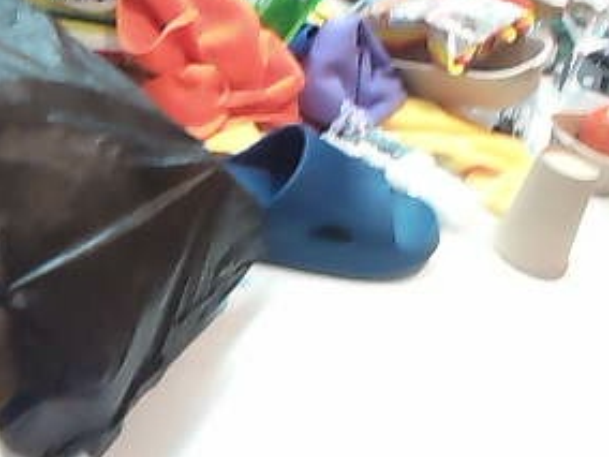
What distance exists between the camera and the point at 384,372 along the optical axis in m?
0.682

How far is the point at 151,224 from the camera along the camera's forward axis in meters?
0.535

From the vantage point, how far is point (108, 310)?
0.500 meters

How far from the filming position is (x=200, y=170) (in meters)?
0.577

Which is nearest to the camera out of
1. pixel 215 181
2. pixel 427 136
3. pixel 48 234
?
pixel 48 234

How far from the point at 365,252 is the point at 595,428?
0.211 m

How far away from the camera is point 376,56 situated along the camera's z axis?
972 mm

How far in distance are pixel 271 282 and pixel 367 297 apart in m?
0.074

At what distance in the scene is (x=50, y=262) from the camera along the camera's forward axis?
0.474 m

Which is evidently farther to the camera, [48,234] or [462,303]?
[462,303]

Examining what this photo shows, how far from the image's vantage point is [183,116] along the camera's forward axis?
850mm

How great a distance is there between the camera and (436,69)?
95.2 centimetres

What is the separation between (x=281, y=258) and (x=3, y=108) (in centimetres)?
30.7

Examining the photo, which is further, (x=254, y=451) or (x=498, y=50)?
(x=498, y=50)

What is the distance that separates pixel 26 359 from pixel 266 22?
53.2 centimetres

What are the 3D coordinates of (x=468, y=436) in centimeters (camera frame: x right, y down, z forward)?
(10.8, 13.6, 64.9)

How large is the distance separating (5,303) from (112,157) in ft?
0.351

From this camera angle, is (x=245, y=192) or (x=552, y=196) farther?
(x=552, y=196)

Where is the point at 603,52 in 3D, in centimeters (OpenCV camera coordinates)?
(38.1, -22.3, 119.7)

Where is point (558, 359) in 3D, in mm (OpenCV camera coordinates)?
(194, 101, 743)

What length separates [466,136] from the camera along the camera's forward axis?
93.8cm

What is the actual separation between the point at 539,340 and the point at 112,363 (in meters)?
0.376

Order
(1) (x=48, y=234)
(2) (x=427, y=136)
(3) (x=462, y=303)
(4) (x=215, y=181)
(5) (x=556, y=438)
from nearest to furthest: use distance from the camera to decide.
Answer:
(1) (x=48, y=234) → (4) (x=215, y=181) → (5) (x=556, y=438) → (3) (x=462, y=303) → (2) (x=427, y=136)
